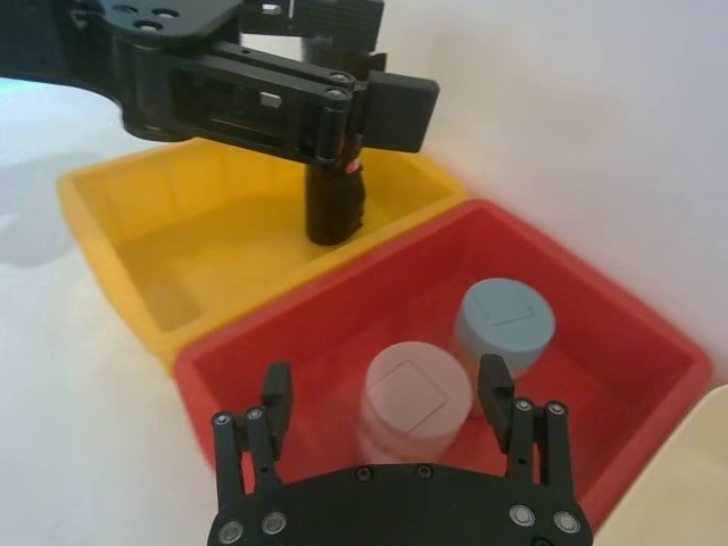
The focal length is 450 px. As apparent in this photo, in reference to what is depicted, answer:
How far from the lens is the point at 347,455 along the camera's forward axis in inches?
10.47

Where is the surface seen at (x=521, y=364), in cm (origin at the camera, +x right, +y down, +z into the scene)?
(8.3, 4.9, 23.7)

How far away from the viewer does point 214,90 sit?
0.338 ft

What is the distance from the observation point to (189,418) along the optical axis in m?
0.204

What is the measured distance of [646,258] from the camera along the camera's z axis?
27.9cm

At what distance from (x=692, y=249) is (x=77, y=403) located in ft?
1.243

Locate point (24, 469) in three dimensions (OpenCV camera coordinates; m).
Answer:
(-0.189, 0.110, 0.248)

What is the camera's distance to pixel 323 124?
0.346ft

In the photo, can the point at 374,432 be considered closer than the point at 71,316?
Yes

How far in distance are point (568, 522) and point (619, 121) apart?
237mm

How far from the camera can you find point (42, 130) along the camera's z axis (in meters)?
0.467

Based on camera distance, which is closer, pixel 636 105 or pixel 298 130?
pixel 298 130

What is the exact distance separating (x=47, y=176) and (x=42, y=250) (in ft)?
0.339

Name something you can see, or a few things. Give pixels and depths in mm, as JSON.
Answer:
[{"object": "garbage bag", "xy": [334, 206], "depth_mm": 351}]

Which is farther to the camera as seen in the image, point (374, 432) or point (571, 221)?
point (571, 221)

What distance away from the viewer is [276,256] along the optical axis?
37.0 cm

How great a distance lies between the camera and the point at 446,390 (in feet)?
0.683

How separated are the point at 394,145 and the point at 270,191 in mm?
315
